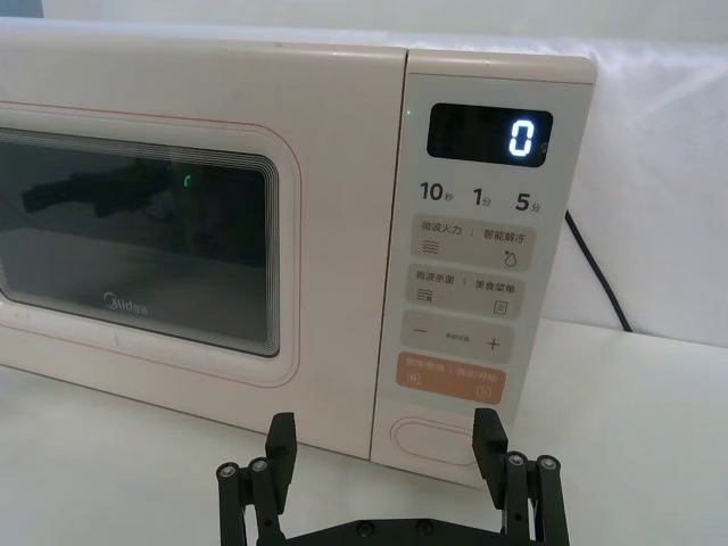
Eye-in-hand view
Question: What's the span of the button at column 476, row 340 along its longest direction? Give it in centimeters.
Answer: 5.8 cm

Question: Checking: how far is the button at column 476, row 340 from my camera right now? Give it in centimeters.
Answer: 23.7 cm

